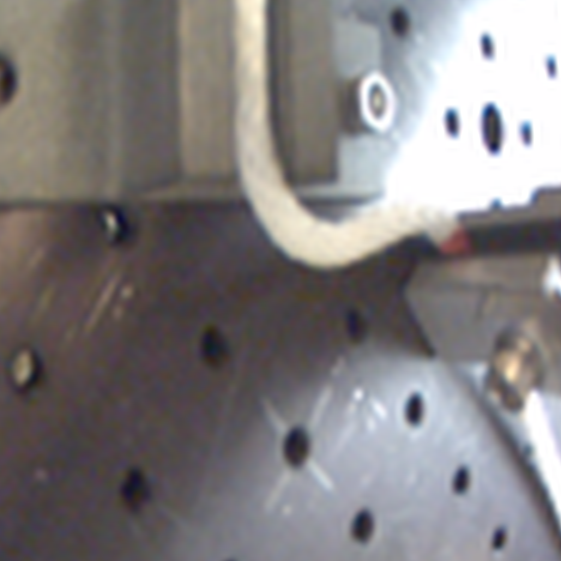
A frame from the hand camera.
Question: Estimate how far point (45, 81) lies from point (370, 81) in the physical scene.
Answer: 6.4 cm.

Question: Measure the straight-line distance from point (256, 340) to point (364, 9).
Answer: 6.1 cm.

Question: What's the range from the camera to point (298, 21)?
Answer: 9.1 cm.

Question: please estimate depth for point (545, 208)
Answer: 11.4 cm.

